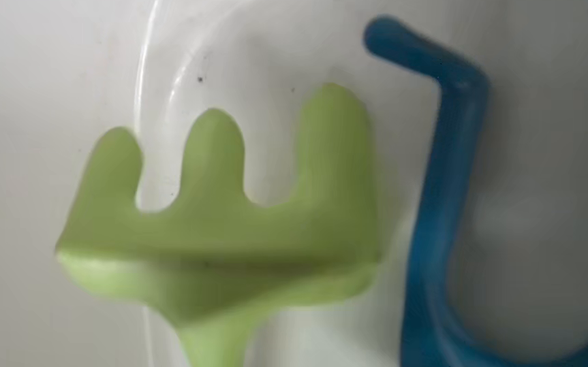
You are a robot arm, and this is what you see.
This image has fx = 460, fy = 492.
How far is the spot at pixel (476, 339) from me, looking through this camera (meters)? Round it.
0.10
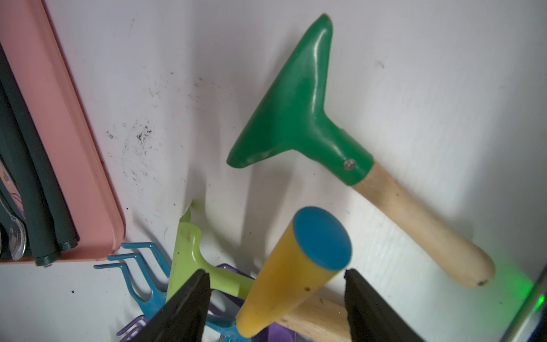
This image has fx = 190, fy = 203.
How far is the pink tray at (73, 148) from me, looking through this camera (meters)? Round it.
0.18
